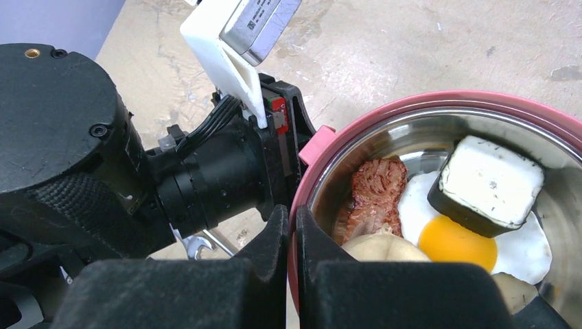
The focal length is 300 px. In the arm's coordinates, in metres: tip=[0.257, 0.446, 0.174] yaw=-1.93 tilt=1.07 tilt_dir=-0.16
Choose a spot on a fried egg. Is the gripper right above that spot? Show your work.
Fried egg: at (514, 253)
Spot straight below the gripper: (348, 227)
Error right in the image ≈ 0.106 m
Error up in the image ≈ -0.017 m
Image right, in the arm's axes = (cos(yaw), sin(yaw)) = (cos(-1.93), sin(-1.93)) = (-0.352, -0.936)
Image up, in the arm's axes = (-sin(yaw), cos(yaw)) = (0.936, -0.352)
Move = error right × image right + error up × image up = 0.106 × (-0.352, -0.936) + (-0.017) × (0.936, -0.352) = (-0.053, -0.093) m
New position = tip + move = (0.257, 0.446) + (-0.053, -0.093) = (0.204, 0.353) m
Length of the move = √((-0.053)² + (-0.093)²) = 0.107 m
Lined up (within 0.02 m)? 0.107 ≥ 0.02, so no
